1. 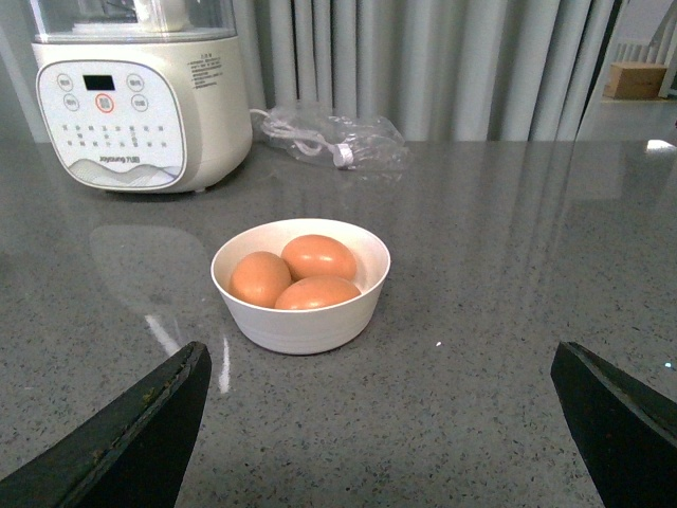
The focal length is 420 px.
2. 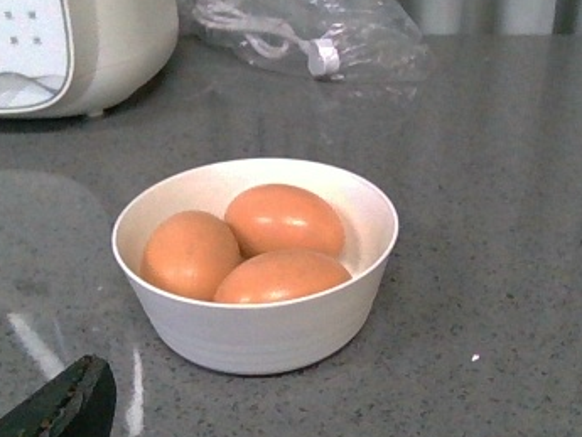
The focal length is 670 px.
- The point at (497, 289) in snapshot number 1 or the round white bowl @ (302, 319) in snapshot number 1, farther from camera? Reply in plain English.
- It's the point at (497, 289) in snapshot number 1.
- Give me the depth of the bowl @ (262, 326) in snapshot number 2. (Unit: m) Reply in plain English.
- About 0.240 metres from the camera.
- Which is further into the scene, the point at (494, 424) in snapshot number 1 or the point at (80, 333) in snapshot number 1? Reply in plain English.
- The point at (80, 333) in snapshot number 1, I'd say.
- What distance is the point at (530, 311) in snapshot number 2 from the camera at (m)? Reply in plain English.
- Looks like 0.300 metres.
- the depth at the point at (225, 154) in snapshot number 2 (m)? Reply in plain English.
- I'd say 0.454 metres.
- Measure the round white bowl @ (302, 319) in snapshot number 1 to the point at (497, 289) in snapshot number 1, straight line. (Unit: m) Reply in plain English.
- Approximately 0.173 metres.
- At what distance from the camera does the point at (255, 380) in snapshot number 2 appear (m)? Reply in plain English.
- Close to 0.268 metres.
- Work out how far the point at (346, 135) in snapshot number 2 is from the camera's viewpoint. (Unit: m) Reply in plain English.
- It's roughly 0.480 metres from the lens.
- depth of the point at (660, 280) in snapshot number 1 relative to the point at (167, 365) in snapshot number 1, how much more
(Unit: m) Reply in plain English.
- That's about 0.252 metres.
